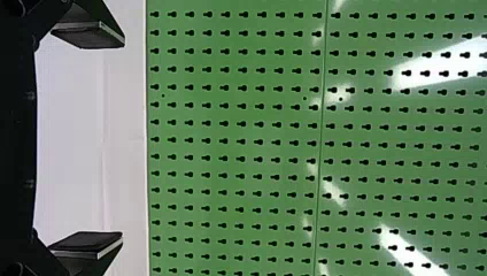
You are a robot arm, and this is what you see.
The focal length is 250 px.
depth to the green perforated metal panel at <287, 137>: 703 mm
